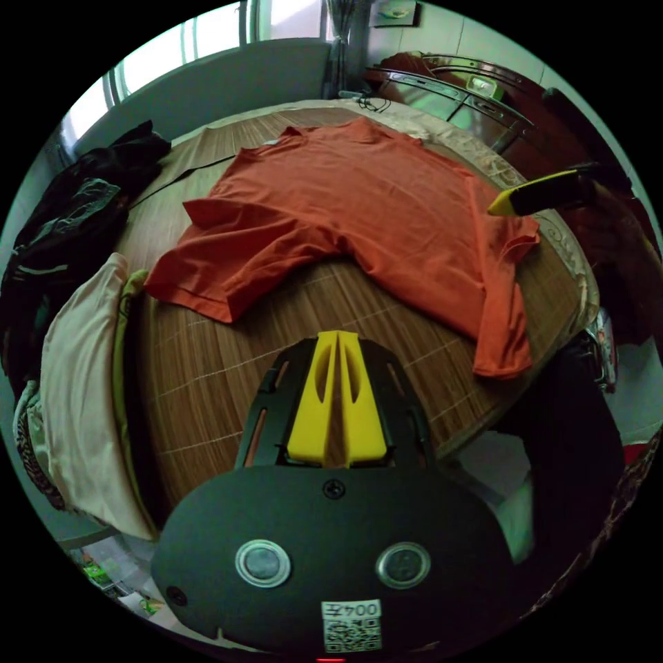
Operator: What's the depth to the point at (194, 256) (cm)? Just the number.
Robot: 28.5
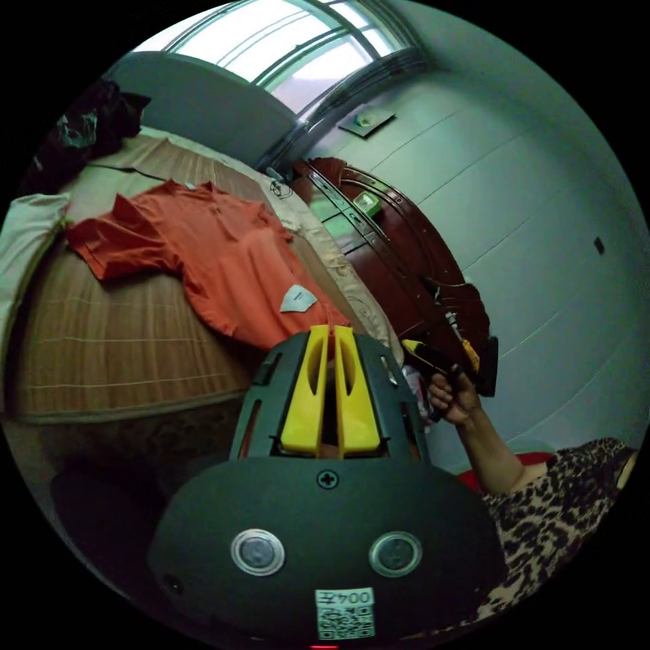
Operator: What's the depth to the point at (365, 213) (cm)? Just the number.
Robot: 155.5
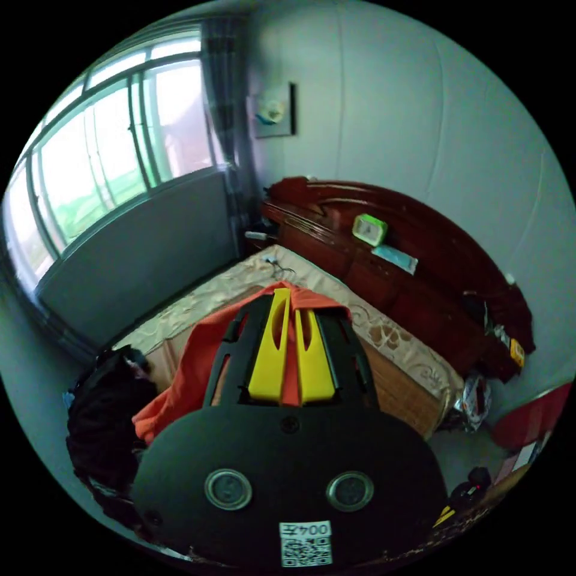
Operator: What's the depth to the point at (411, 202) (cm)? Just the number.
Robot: 84.0
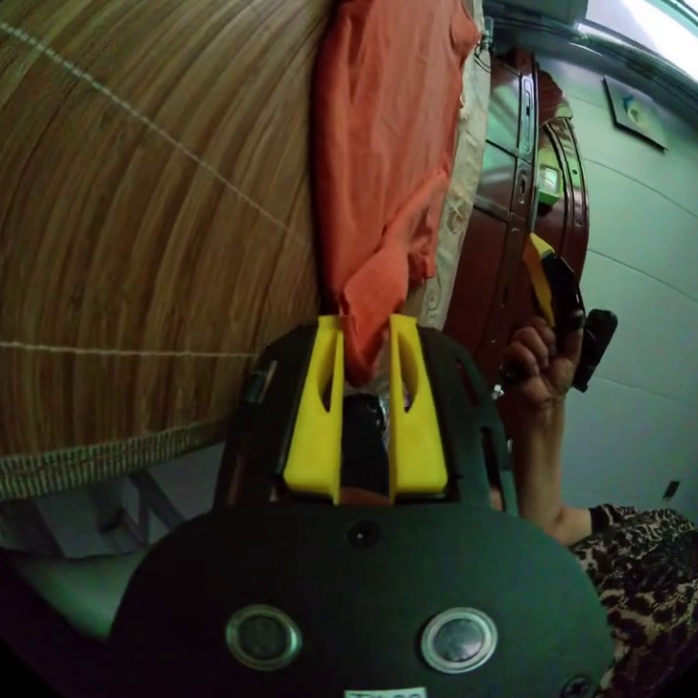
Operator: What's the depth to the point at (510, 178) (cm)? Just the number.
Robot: 114.2
